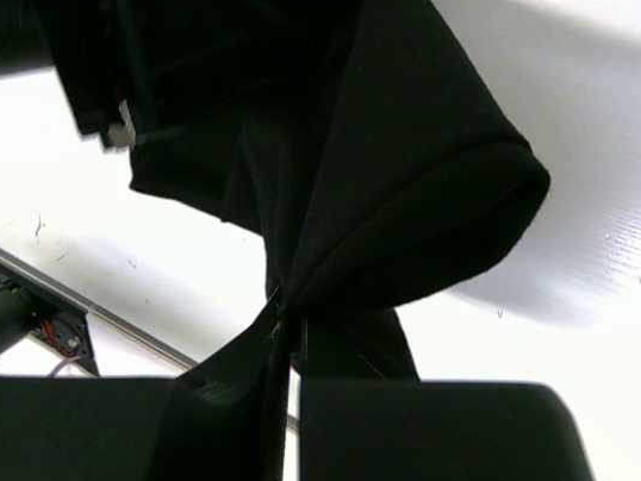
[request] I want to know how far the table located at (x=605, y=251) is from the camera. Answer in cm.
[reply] 22.5 centimetres, roughly.
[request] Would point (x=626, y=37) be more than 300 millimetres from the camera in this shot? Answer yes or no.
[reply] No.
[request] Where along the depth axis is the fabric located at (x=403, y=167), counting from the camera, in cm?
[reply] 12.8 centimetres or so.
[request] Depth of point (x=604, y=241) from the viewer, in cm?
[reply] About 22.3 centimetres from the camera.
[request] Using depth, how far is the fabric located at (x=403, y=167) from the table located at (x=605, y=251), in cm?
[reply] 15.3 centimetres or so.
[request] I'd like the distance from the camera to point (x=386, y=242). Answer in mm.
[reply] Depth: 127 millimetres.
